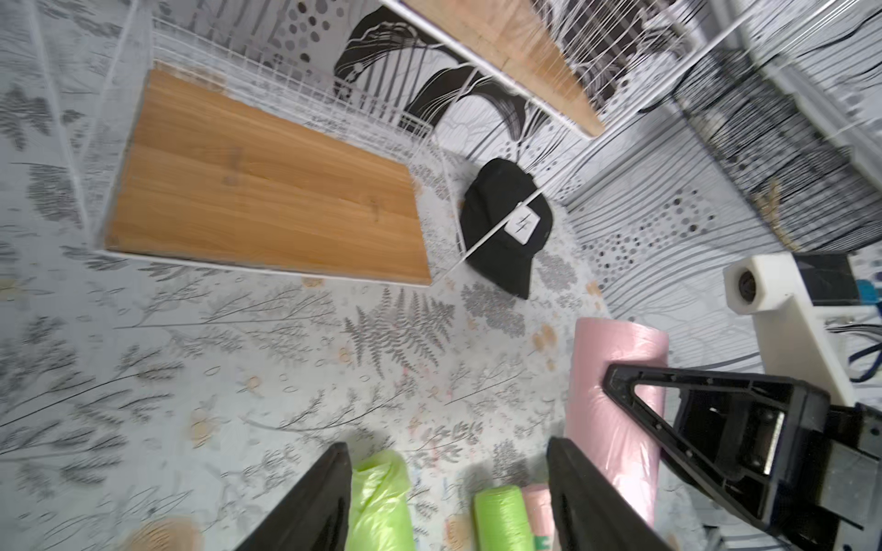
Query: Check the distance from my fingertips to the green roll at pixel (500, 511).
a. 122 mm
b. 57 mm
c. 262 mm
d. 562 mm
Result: c.
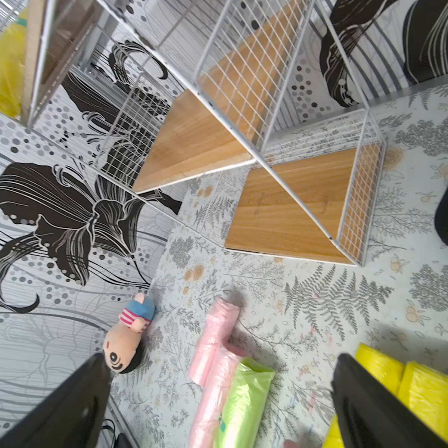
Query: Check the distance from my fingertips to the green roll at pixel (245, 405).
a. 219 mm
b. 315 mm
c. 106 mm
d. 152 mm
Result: b.
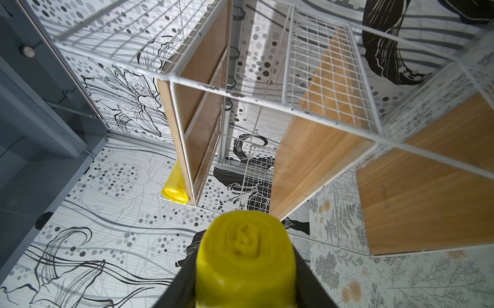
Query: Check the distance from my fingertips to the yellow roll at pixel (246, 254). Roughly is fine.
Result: 27 mm.
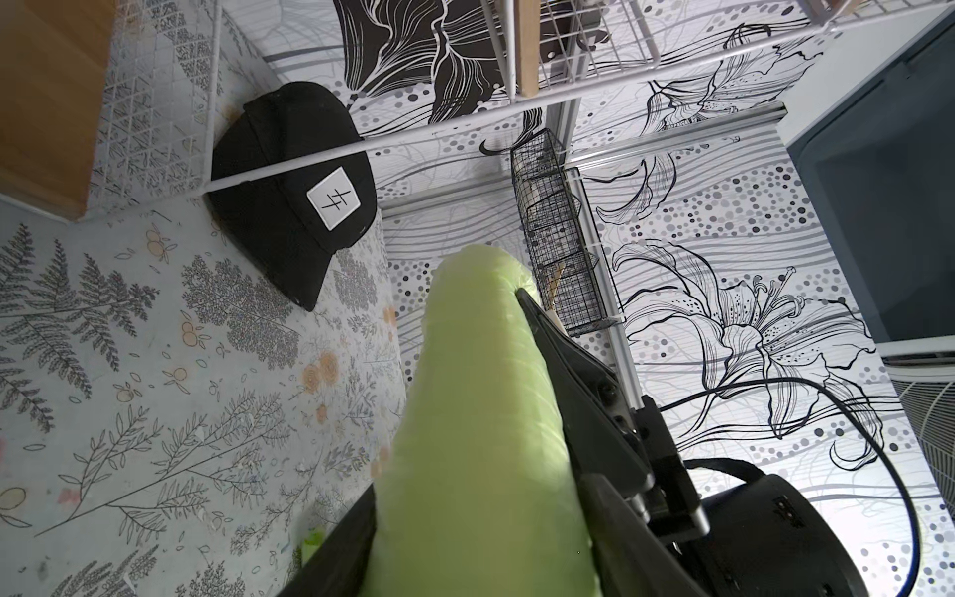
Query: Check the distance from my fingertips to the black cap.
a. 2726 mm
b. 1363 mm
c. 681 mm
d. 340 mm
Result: d.
